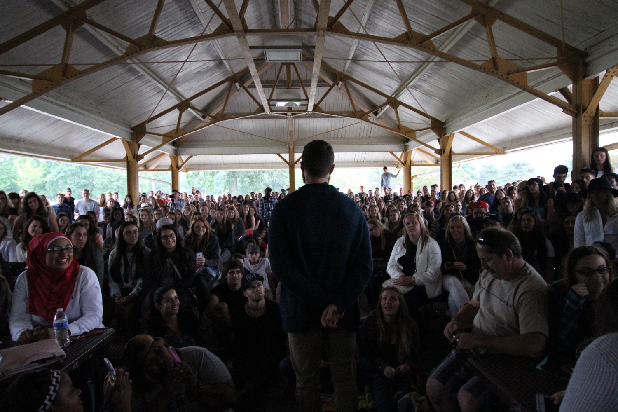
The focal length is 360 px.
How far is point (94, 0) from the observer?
17.1ft

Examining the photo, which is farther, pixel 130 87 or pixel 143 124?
pixel 143 124

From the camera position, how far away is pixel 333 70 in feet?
36.4

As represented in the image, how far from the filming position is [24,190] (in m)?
8.09

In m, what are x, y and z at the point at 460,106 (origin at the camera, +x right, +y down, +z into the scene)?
(4.05, -2.65, 9.68)

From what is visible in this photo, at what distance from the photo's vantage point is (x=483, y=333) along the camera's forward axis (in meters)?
1.98

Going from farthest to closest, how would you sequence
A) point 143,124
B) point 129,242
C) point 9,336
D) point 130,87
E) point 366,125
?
point 366,125 > point 143,124 > point 130,87 > point 129,242 > point 9,336

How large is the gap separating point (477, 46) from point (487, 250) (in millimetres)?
6018

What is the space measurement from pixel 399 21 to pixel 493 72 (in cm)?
228

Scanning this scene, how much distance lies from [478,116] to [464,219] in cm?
626

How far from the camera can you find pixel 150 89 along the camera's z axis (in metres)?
9.44

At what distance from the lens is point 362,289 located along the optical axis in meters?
1.64

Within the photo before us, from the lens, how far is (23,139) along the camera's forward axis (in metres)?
9.58

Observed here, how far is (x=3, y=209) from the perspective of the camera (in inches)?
207

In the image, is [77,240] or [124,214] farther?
[124,214]

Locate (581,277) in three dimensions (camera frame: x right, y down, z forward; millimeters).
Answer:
(1290, 340, 1714)

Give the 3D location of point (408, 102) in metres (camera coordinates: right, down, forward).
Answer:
(3.08, -3.19, 11.20)

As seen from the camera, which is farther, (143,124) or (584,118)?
(143,124)

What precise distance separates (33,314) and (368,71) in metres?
9.93

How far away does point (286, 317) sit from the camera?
1632 mm

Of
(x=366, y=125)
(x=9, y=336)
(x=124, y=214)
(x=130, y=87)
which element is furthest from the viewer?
(x=366, y=125)

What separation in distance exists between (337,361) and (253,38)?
10.1 meters

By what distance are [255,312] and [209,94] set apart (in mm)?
10894
